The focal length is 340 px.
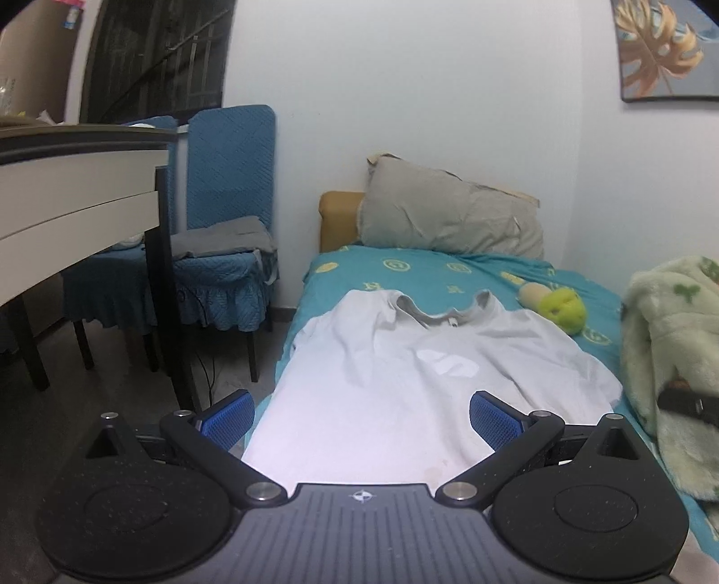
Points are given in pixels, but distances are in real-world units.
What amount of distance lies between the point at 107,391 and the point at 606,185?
205.4cm

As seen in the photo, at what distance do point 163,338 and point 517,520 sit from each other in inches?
32.24

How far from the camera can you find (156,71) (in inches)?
39.41

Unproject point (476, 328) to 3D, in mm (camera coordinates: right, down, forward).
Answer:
(210, 27, 598)

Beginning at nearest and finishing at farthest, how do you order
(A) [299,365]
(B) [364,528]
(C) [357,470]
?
(B) [364,528] → (C) [357,470] → (A) [299,365]

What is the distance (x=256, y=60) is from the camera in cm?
98.7

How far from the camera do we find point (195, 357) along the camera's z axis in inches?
43.05

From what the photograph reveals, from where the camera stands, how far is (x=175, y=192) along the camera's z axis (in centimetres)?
114.0

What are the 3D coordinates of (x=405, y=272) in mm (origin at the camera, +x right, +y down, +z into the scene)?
(114, -112, 906)

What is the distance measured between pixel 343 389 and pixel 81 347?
45.63 inches

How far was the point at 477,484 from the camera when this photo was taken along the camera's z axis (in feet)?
0.201

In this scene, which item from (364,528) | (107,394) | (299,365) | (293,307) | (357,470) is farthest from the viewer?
(293,307)

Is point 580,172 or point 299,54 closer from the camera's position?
point 299,54

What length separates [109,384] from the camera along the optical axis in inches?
36.87

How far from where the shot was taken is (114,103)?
1027 millimetres

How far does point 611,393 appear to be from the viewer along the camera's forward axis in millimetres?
399

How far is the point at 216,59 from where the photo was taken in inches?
38.99

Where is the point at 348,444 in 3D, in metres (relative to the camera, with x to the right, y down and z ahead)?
(-0.016, 0.139, 0.338)

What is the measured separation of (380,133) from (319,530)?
1307 millimetres

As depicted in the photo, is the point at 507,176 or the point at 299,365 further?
the point at 507,176

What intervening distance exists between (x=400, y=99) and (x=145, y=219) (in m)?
1.015

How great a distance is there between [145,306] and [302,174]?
0.743m

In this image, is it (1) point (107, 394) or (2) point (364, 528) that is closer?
(2) point (364, 528)
